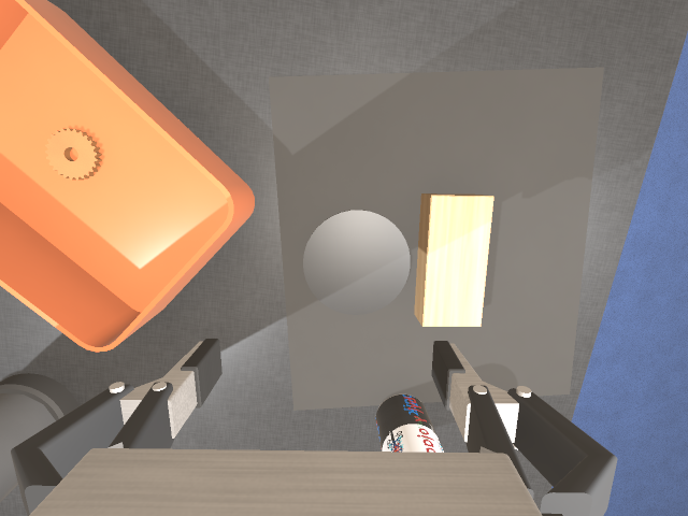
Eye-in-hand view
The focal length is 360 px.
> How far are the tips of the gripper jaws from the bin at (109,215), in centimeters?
26.9
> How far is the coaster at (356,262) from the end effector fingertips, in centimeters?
17.8
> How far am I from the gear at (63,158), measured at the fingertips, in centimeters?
29.6
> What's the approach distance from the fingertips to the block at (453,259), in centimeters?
15.1
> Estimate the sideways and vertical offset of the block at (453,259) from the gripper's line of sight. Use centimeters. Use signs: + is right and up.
[10.0, 1.1]
